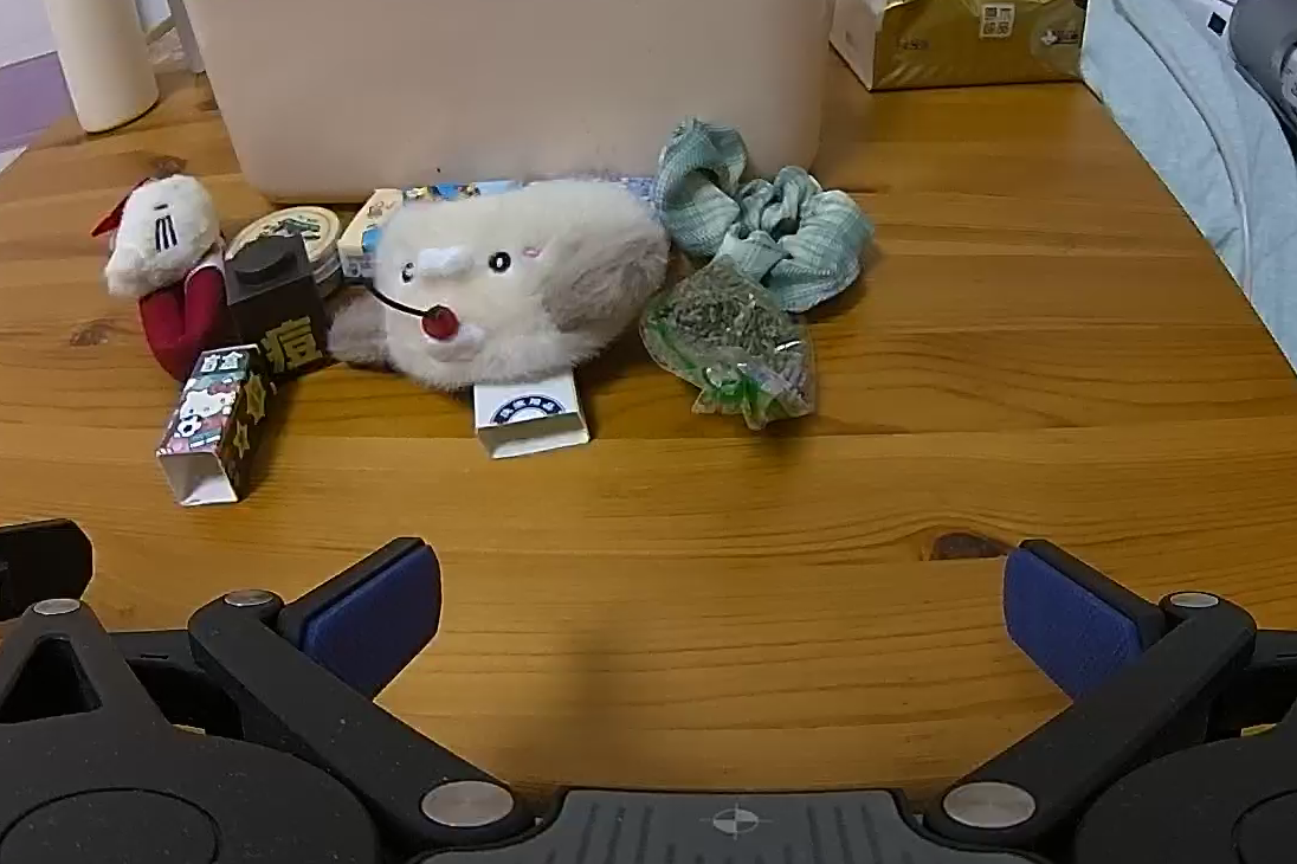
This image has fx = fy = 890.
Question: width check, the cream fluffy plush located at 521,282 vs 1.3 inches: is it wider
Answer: yes

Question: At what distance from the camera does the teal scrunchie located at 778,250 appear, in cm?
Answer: 30.4 centimeters

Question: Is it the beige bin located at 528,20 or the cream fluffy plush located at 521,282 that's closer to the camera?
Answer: the cream fluffy plush

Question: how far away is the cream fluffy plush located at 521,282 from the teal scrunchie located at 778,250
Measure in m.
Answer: 0.093 meters

